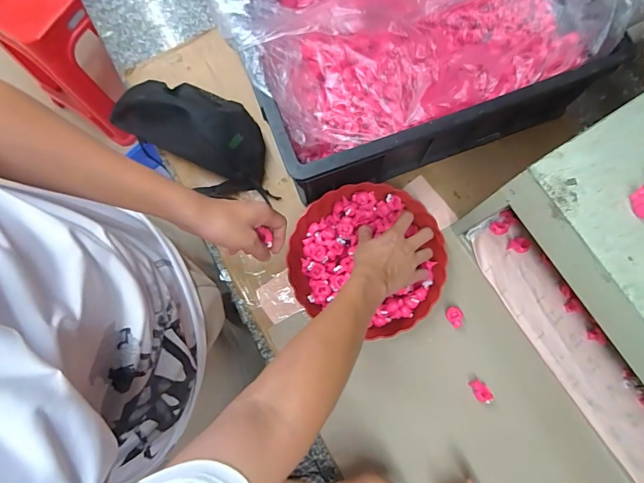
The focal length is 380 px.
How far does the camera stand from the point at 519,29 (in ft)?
1.976

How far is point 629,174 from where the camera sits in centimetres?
36.9

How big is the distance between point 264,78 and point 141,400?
16.35 inches

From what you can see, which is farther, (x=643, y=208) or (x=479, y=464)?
(x=479, y=464)

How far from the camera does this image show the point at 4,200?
0.292 m

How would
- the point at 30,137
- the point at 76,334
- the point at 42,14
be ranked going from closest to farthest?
the point at 76,334, the point at 30,137, the point at 42,14

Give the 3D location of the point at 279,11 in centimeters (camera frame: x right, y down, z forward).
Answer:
(-6.1, -33.3, 55.2)

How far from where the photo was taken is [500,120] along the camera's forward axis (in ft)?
1.920

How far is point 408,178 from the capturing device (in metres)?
0.665

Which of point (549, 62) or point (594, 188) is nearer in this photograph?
point (594, 188)

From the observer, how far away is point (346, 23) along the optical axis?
1.821 ft

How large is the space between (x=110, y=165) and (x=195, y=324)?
22.2cm

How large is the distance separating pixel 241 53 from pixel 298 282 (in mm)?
341

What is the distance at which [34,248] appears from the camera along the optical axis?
293mm

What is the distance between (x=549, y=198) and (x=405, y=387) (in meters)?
0.383

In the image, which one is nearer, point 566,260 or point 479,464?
point 566,260

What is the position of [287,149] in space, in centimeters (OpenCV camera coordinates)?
(-4.5, -12.3, 50.8)

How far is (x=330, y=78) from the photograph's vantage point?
0.589 metres

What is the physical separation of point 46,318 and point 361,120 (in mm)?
461

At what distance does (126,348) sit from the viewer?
0.351 meters

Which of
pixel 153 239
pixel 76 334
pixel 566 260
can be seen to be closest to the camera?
pixel 76 334

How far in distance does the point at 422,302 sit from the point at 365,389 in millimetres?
173

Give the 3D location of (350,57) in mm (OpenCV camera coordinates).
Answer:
(44, -285, 588)
